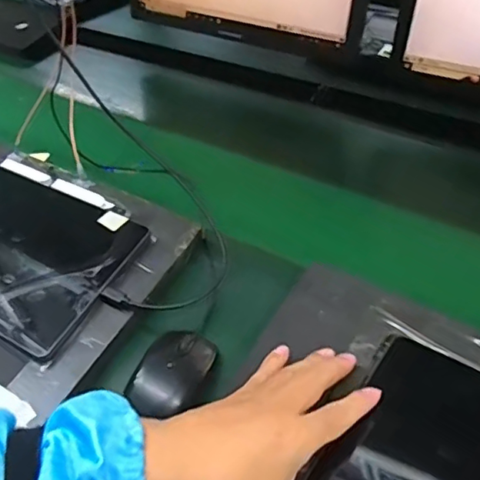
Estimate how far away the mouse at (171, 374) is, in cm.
46.6
